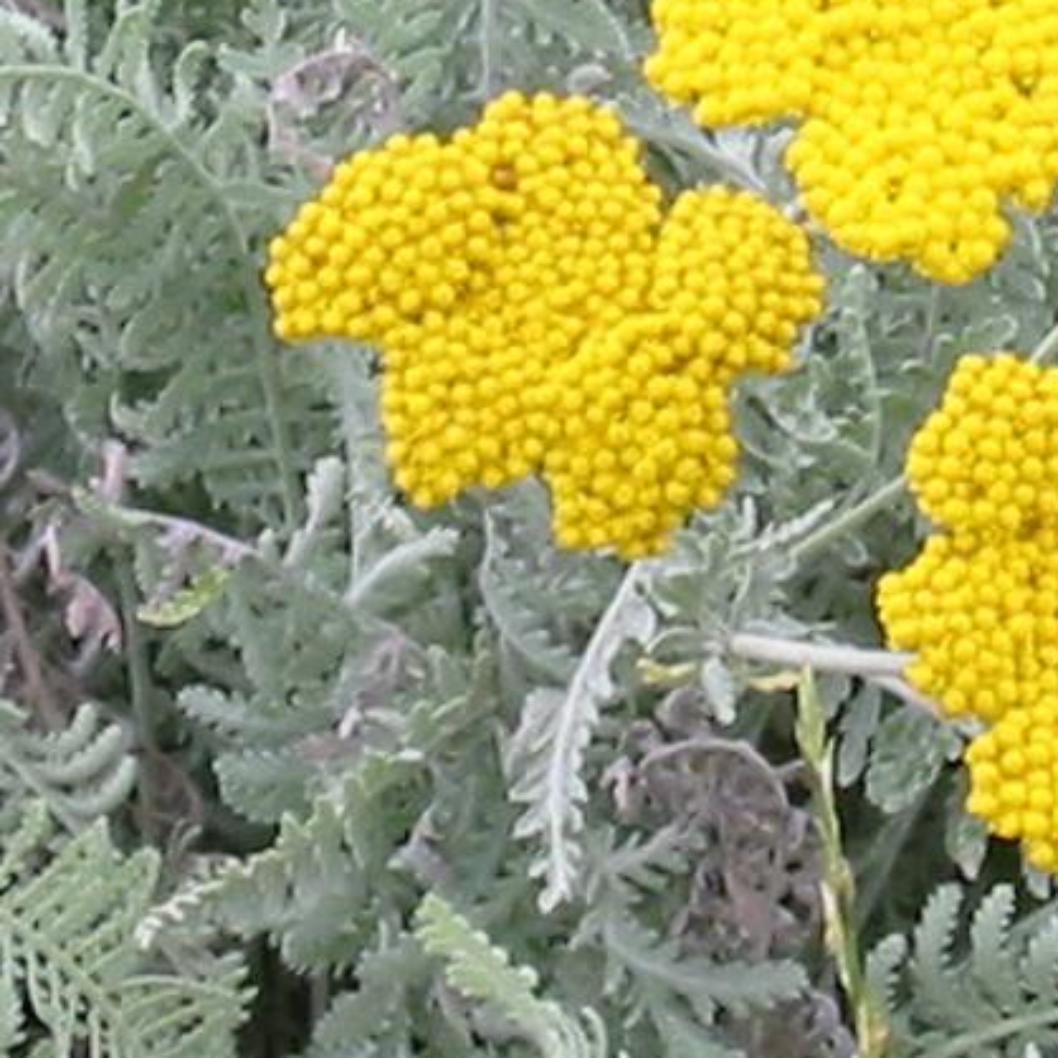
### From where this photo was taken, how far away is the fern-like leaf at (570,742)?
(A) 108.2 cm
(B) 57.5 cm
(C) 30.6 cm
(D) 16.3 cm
(B)

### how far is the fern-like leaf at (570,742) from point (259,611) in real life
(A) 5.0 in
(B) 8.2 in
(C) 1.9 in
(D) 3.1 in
(D)

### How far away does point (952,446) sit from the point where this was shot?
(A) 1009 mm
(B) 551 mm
(B)

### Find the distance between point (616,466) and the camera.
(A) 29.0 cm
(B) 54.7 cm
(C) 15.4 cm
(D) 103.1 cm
(B)

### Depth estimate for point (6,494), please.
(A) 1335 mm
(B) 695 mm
(B)

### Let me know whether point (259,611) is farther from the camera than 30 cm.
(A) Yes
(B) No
(A)

